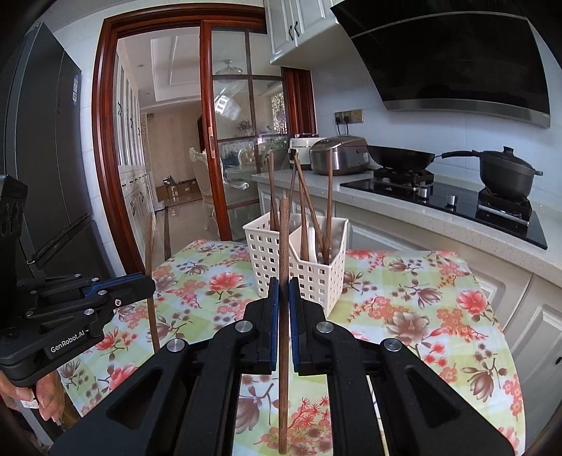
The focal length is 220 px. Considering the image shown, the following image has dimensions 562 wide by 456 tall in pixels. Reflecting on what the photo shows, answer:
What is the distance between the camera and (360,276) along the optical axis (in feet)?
1.414

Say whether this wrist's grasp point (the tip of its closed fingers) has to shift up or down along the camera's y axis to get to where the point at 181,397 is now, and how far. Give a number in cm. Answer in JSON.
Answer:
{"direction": "down", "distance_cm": 1.8}

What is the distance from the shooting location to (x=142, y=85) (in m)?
2.441

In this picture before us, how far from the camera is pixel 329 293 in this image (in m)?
0.310

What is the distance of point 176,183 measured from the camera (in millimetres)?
5341

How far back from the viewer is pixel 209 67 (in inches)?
44.30

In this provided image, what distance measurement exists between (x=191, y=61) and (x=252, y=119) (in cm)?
270.7

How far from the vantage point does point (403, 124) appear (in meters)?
0.959

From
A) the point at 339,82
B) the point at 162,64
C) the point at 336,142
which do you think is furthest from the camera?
the point at 162,64

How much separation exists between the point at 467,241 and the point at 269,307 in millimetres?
531

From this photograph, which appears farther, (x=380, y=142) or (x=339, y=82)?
(x=339, y=82)

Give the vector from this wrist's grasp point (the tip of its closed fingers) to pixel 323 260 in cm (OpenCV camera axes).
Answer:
(6.8, 1.2, 22.8)

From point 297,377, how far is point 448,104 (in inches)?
43.63

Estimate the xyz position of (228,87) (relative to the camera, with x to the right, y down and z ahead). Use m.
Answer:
(-0.398, -1.059, 1.295)

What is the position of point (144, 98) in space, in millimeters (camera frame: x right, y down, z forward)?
(-2746, -2659, 3047)

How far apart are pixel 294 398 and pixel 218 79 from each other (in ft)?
5.675

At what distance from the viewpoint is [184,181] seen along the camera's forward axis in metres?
5.438

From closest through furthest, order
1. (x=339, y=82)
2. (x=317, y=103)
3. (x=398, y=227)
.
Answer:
(x=398, y=227) → (x=339, y=82) → (x=317, y=103)

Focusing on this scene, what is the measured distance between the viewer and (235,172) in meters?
1.540

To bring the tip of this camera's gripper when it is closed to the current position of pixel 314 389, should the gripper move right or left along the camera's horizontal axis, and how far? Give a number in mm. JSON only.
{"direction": "right", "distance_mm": 38}

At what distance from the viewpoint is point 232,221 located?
1.643 meters

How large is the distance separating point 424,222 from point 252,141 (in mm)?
1382

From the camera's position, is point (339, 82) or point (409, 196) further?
point (339, 82)

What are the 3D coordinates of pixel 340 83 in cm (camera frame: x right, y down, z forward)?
(40.9, -104.4, 122.3)

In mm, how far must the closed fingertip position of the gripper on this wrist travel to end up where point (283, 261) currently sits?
21

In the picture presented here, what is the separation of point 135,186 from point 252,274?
7.189 ft

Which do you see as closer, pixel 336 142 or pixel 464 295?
pixel 464 295
